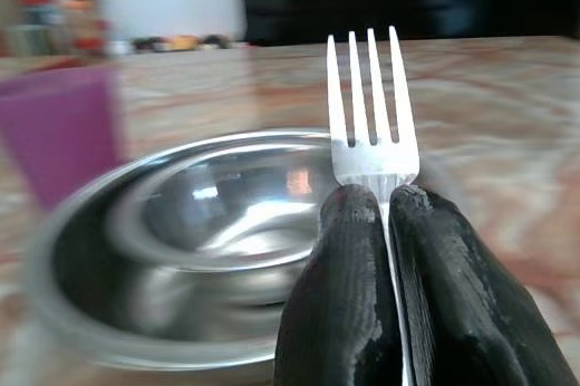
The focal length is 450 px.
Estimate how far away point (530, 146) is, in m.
0.36
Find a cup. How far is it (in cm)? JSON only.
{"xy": [57, 124], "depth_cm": 24.2}
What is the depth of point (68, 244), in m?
0.17
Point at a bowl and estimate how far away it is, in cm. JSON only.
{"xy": [224, 208], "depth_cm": 22.2}
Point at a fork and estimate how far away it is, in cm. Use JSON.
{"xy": [376, 162], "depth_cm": 12.0}
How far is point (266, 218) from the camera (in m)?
0.22
